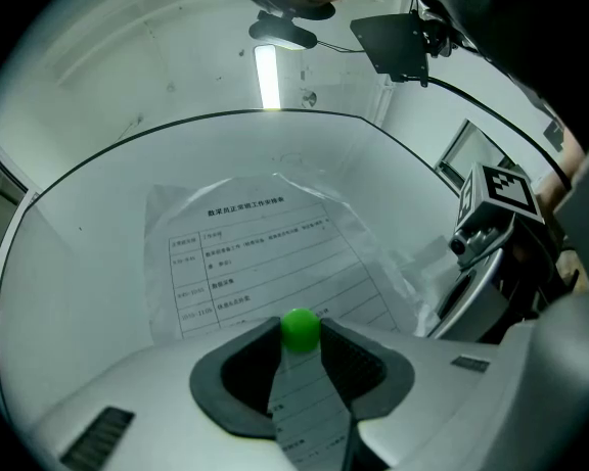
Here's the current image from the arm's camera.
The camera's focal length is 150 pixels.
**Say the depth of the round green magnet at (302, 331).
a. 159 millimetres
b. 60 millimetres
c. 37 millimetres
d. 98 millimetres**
d

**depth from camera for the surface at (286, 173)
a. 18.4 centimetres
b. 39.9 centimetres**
a

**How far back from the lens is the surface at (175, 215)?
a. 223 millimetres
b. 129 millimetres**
b

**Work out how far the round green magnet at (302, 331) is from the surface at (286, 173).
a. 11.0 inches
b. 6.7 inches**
b

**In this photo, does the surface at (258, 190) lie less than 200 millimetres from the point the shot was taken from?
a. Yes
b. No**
a

